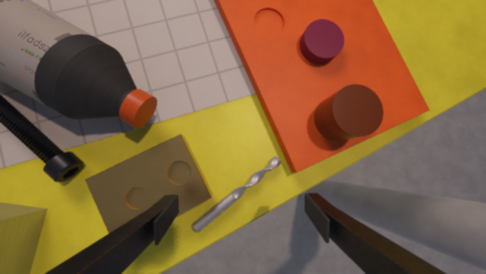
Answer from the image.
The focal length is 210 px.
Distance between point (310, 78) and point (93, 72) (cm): 18.6 centimetres
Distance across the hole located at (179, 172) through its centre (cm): 2.1 centimetres
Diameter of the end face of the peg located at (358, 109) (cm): 4.4 centimetres
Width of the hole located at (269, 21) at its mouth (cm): 3.2 centimetres
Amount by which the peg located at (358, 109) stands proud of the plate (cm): 3.6 centimetres
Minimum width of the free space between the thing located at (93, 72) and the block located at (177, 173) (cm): 1.9 centimetres
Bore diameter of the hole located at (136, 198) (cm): 1.8 centimetres
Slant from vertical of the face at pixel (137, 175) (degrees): 90 deg
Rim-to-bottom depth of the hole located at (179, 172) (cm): 0.5 centimetres
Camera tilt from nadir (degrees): 9 deg
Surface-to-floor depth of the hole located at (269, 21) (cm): 0.3 centimetres
